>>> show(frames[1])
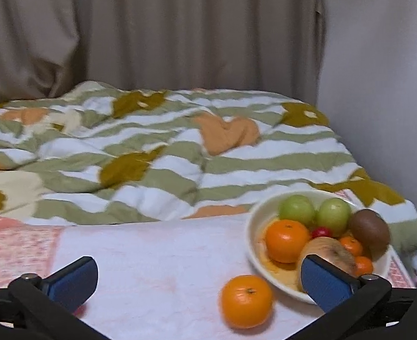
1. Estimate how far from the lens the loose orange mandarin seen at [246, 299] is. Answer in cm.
Approximately 29.9 centimeters.
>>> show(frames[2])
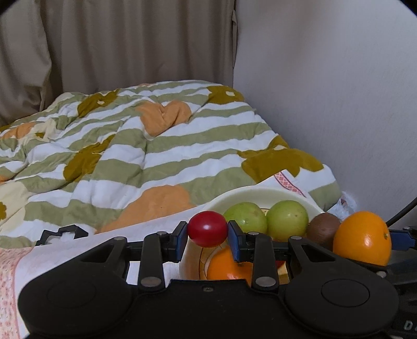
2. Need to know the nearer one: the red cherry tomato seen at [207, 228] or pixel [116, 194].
The red cherry tomato seen at [207, 228].
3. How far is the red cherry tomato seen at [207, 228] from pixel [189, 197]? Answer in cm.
Approximately 30.3 centimeters.
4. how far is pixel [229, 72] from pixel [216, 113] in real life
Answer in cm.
Approximately 56.0 centimeters.
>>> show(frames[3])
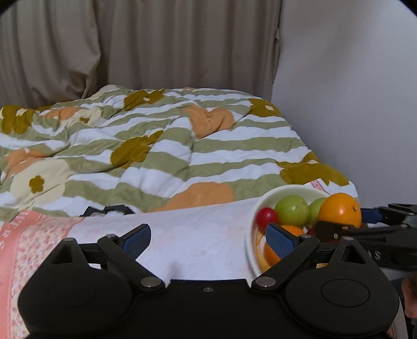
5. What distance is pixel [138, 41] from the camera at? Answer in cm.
Approximately 91.2 centimeters.
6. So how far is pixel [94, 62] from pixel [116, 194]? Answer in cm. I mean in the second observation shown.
Approximately 97.1 centimeters.
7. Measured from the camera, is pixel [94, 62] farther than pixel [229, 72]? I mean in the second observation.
Nope.
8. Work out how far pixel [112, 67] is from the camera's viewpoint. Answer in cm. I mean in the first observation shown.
Approximately 140.7 centimeters.
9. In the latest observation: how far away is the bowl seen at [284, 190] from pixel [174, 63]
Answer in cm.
Approximately 115.4 centimeters.
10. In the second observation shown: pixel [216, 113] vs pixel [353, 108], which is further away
Pixel [216, 113].
